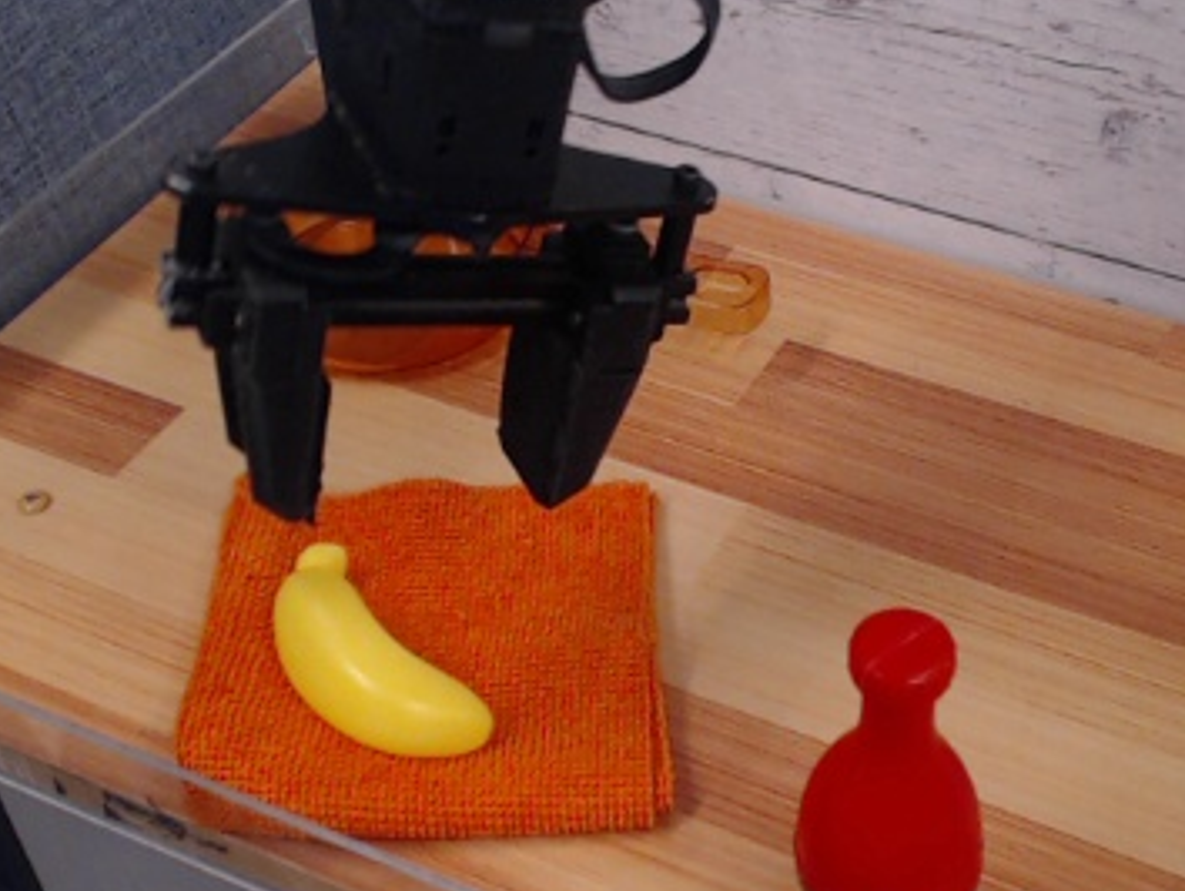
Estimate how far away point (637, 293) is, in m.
0.378
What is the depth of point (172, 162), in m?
0.340
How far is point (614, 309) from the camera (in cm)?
37.8
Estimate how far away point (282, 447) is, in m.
0.366
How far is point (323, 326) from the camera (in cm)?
35.3
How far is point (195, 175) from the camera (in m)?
0.338
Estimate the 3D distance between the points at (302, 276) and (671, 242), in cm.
7.4
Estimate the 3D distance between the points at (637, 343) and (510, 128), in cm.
5.3
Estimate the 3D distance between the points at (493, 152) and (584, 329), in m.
0.043
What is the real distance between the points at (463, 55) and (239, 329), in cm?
6.2
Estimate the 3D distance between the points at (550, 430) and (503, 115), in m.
0.072
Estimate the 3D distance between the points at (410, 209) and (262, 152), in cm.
2.7
